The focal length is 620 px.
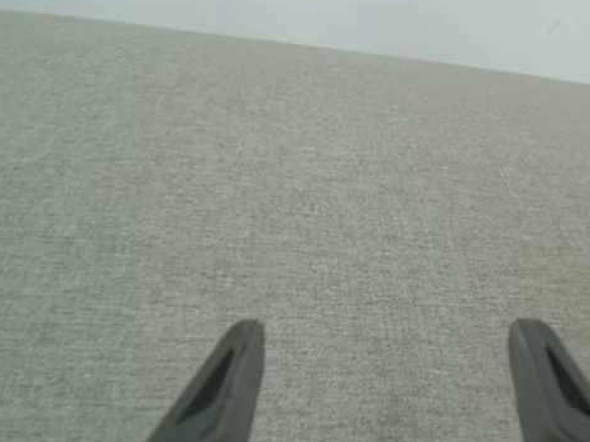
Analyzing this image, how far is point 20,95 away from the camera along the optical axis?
28.2 centimetres

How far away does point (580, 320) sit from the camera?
195 millimetres

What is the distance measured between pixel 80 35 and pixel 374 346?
0.263 meters

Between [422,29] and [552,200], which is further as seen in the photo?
[422,29]

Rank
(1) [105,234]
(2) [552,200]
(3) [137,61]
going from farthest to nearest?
(3) [137,61]
(2) [552,200]
(1) [105,234]

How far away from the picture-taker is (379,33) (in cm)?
57.9

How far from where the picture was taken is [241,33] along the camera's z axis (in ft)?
1.898

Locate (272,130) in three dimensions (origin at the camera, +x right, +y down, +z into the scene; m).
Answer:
(-0.010, -0.038, 0.275)

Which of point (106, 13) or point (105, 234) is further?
point (106, 13)

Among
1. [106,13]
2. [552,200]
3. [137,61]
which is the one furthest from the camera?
[106,13]

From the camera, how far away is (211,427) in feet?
0.267

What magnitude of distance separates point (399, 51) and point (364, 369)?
0.465 metres

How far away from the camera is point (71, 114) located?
271 mm

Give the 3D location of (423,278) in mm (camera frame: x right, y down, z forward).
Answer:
(43, 19, 204)

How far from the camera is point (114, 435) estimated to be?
154 millimetres

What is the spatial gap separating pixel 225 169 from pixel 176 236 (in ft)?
0.142

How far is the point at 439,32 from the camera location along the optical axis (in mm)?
578

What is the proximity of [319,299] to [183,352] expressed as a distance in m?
0.044

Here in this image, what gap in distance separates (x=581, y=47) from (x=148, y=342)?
0.557m

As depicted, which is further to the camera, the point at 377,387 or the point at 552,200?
the point at 552,200

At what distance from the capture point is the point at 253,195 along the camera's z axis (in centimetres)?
23.2

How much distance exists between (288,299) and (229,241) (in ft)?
0.106

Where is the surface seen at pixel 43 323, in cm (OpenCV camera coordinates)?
(-6.9, 2.9, 17.8)
